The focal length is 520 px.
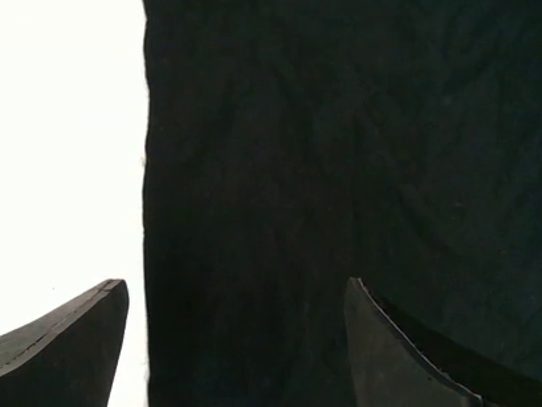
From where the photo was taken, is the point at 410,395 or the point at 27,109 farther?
the point at 27,109

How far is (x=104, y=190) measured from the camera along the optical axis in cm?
21.4

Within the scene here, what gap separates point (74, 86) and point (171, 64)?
41 millimetres

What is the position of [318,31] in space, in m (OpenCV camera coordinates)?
(0.020, -0.074, 0.228)

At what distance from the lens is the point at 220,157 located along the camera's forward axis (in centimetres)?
21.8

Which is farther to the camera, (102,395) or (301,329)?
(301,329)

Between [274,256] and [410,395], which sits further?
[274,256]

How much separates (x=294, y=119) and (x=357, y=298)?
0.11m

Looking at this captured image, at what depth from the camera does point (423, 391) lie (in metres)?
0.08

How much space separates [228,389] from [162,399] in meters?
0.03

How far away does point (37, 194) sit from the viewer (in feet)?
0.69

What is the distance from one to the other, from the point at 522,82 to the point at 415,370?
19.6 cm

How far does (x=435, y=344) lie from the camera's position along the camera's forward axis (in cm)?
9.7

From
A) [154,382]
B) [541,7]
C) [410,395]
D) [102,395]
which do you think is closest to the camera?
[410,395]

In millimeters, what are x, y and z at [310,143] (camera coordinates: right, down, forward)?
(17, -25, 225)

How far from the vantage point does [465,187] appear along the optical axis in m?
0.23

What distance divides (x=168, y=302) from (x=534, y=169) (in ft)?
0.57

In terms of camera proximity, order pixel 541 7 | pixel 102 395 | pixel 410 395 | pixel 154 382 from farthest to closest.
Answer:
pixel 541 7 → pixel 154 382 → pixel 102 395 → pixel 410 395

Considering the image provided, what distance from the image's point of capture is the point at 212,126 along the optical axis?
0.716 ft

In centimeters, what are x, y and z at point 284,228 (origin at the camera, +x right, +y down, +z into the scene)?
(0.5, 1.1, 22.1)

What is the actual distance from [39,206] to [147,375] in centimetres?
8.3

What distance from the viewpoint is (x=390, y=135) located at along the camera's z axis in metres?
0.23

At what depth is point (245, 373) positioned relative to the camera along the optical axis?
0.707 ft
